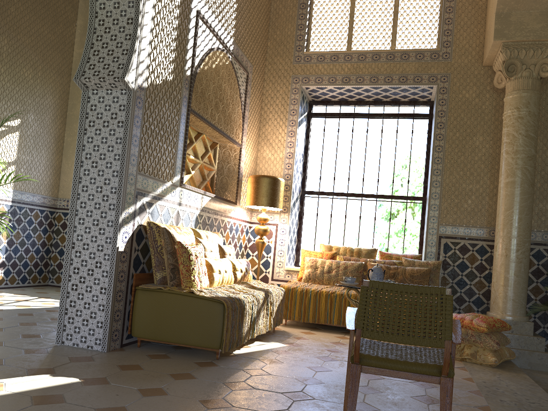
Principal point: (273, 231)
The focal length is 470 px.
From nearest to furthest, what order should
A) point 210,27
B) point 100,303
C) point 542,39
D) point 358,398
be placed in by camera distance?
point 358,398 → point 100,303 → point 210,27 → point 542,39

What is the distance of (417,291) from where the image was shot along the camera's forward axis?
3.29m

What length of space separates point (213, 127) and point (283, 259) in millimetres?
3419

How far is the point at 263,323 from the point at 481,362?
10.3 ft

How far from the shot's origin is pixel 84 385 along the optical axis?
4.26 meters

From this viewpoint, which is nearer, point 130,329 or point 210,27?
point 130,329

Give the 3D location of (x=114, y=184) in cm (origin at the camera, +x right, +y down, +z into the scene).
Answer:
(-188, -56, 560)

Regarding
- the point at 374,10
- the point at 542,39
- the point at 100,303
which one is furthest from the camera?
the point at 374,10

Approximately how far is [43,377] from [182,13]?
508cm

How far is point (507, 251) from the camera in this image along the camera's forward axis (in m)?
8.21

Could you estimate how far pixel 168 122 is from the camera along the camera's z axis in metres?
6.56

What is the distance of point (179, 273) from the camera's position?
6.00m

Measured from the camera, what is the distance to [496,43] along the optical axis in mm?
8352

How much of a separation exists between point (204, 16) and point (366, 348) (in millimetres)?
5834

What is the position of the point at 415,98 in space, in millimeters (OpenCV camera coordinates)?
(3111, -2940, 10413)

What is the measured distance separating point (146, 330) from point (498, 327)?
5.04 meters

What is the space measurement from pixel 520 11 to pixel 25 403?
923 cm

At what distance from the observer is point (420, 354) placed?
3711mm

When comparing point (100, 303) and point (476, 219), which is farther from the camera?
point (476, 219)

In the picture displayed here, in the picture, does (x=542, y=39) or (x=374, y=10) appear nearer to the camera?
(x=542, y=39)

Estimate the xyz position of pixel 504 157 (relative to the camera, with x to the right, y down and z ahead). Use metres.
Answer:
(4.10, -1.33, 8.41)

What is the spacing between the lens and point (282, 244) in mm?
10183

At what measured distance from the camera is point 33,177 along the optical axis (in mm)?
10942
